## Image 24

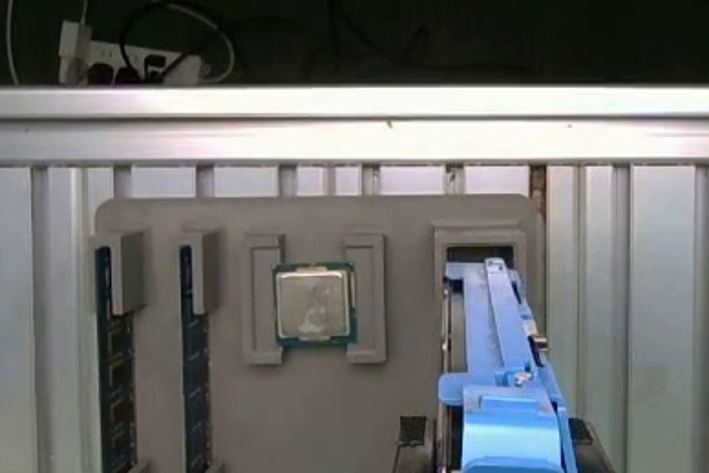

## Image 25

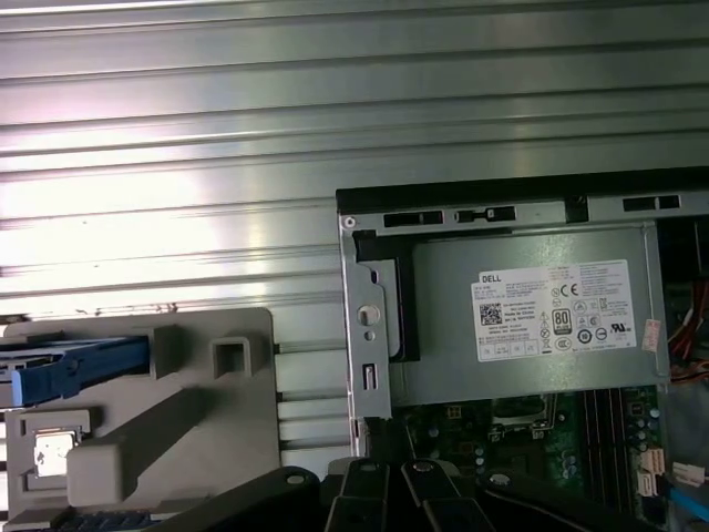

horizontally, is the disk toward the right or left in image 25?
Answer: left
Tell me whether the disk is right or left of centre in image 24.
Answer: right
